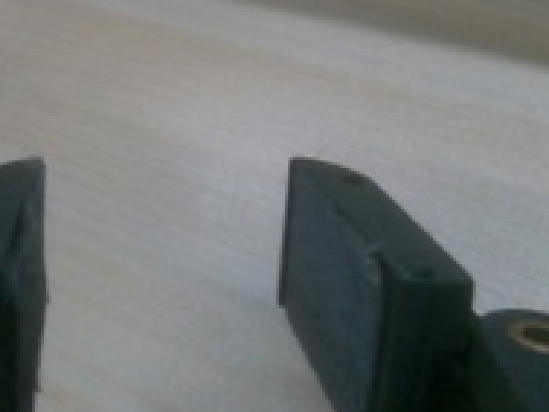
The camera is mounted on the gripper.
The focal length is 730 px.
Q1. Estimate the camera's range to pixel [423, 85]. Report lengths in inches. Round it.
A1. Around 6 in.

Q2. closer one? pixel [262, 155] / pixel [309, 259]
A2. Pixel [309, 259] is closer to the camera.

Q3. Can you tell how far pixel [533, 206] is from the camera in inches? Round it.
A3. 6 in.

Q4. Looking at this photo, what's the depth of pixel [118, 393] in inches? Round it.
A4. 6 in or so.

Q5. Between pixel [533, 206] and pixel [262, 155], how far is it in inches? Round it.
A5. Straight line: 2 in.

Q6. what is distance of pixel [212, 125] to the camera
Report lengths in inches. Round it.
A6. 6 in, roughly.

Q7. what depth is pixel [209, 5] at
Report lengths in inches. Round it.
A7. Around 7 in.

